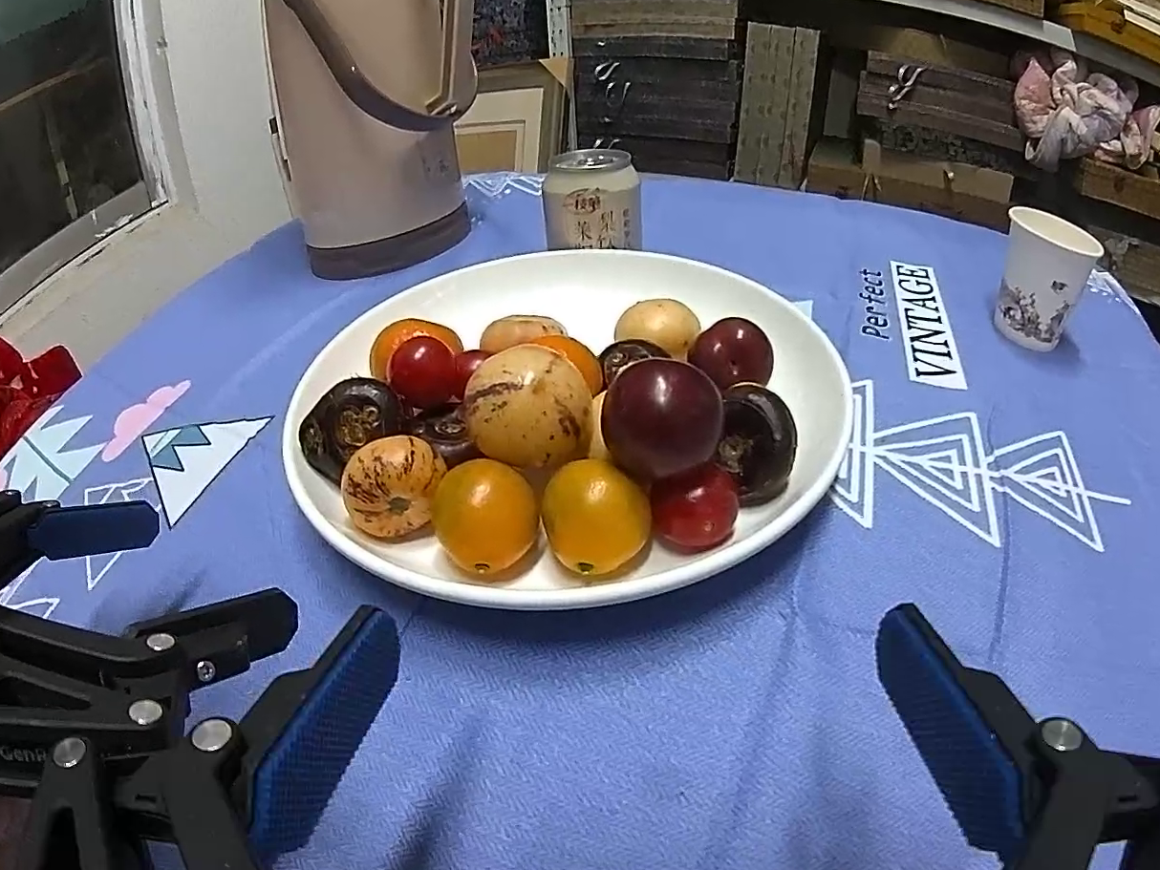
| the fruit - width | 4.2 cm |
| closer one (the blue cloth, the plate) | the blue cloth |
| distance between the fruit at (541, 431) and the blue cloth at (741, 774) | 12.7 cm |
